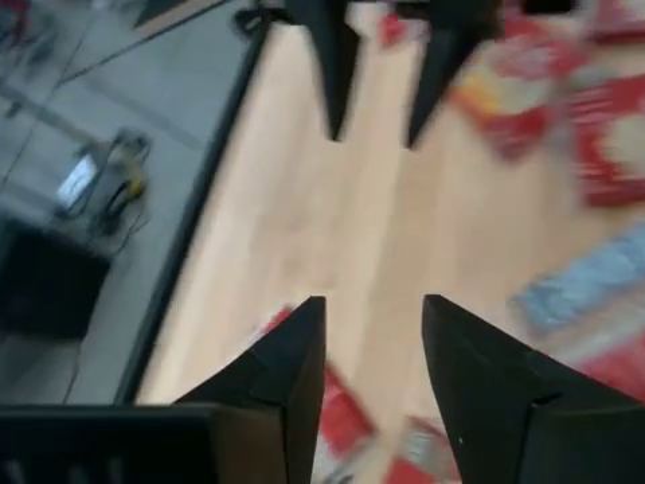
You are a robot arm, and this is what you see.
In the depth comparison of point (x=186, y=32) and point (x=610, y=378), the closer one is point (x=610, y=378).
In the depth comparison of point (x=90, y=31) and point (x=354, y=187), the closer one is point (x=354, y=187).
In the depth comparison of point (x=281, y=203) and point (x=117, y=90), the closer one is point (x=281, y=203).
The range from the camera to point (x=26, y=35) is 3.80 m.
